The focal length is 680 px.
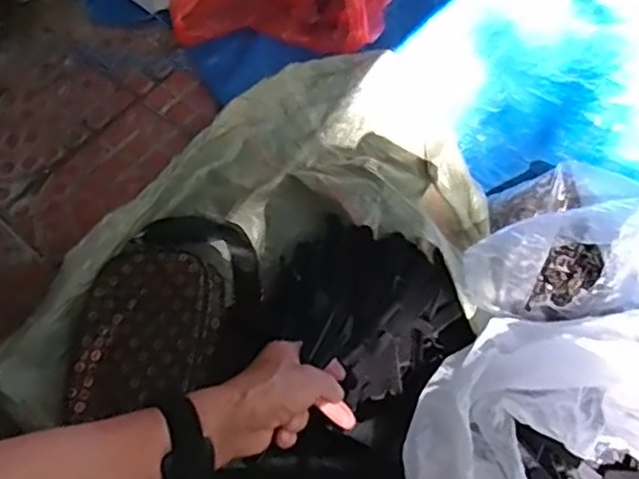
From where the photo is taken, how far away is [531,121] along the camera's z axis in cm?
91.7

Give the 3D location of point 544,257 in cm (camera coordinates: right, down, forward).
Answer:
(24.8, 1.8, 75.4)

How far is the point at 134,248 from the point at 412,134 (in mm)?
380

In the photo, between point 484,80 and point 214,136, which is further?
point 484,80

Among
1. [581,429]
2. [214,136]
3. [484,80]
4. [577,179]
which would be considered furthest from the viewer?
[484,80]

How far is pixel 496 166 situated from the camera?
2.949 feet

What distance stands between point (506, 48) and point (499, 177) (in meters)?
0.220

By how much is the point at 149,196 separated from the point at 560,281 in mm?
489

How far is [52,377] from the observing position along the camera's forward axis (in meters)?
0.762

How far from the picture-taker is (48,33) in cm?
100.5

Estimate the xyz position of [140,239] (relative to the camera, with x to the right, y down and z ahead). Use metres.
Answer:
(-0.209, -0.001, 0.793)

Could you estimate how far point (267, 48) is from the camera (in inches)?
37.95

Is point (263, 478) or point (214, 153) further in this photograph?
point (214, 153)

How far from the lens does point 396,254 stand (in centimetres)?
70.4

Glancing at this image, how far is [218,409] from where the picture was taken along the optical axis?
17.76 inches

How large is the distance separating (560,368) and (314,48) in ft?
1.941

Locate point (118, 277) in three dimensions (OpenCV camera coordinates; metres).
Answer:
(-0.224, 0.042, 0.759)

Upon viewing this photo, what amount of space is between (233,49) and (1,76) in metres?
0.344

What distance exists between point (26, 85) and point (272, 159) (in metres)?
0.391

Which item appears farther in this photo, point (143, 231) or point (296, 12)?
point (296, 12)

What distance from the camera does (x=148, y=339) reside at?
2.407ft

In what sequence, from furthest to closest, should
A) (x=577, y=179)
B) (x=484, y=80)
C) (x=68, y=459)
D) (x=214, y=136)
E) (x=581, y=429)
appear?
1. (x=484, y=80)
2. (x=214, y=136)
3. (x=577, y=179)
4. (x=581, y=429)
5. (x=68, y=459)

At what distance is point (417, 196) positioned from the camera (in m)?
0.838
